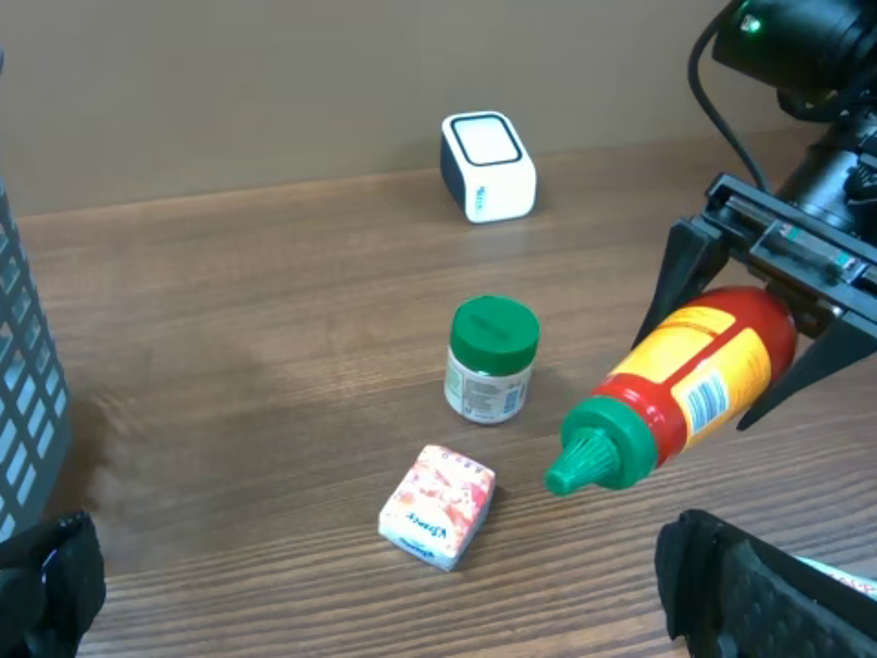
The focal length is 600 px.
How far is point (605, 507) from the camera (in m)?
0.425
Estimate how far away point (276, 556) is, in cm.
39.7
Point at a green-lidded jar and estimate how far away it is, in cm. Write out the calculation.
Position in the image: (494, 335)
Opposite edges: (477, 420), (502, 296)
Size in the image = √((502 − 477)² + (420 − 296)²) = 126 px
Physical size ≈ 9.9 cm
Distance = focal length × physical size / size in the image = 600 × 9.9 / 126 = 47.1 cm
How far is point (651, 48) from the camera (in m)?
0.781
